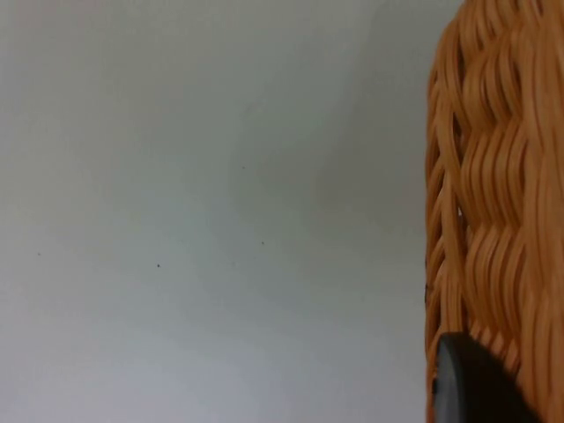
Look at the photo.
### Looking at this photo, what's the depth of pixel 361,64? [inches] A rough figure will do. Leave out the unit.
13

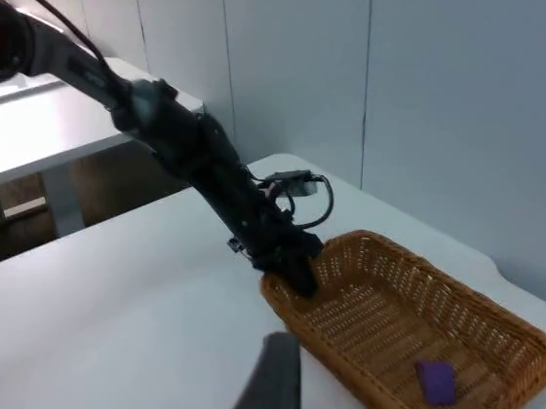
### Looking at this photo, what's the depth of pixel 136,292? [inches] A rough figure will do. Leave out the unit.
33

